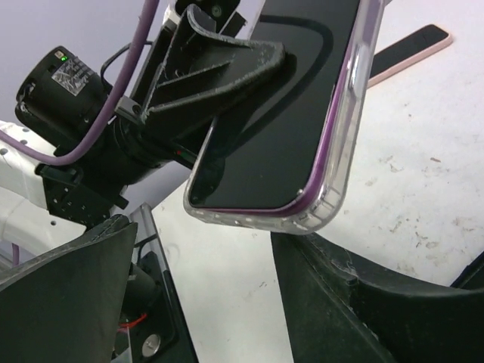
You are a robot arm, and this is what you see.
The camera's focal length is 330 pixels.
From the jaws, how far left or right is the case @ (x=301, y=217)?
Right: 1.2 inches
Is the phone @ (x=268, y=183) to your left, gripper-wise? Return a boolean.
False
